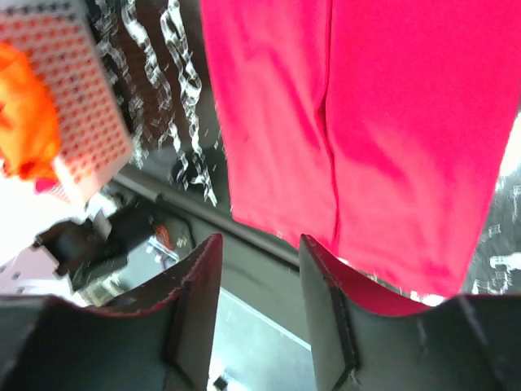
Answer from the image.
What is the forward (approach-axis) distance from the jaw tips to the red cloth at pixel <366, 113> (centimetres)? Roughly 9.1 cm
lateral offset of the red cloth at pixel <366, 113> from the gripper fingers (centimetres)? Right 6.8 cm
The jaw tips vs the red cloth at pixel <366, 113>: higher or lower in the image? Lower
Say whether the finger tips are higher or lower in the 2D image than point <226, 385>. Higher
